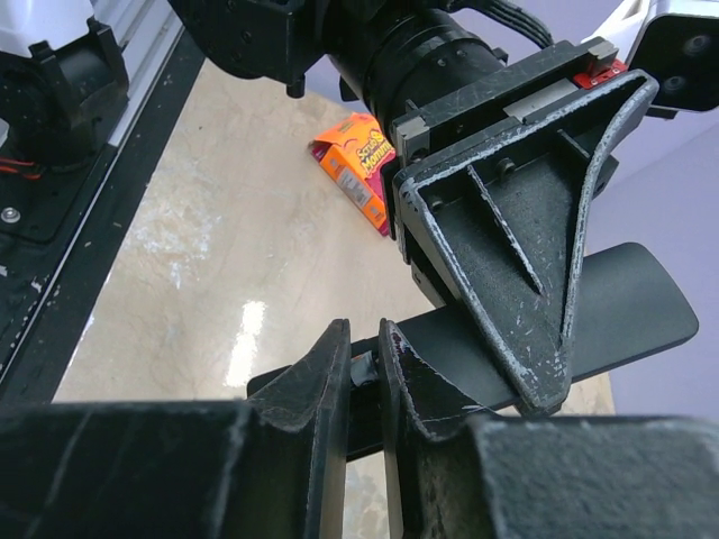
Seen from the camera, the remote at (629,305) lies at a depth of 14 cm.
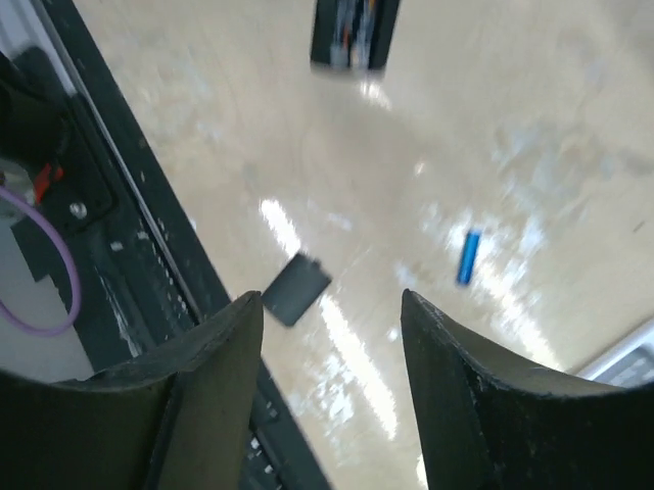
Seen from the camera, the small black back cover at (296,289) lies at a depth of 33 cm.
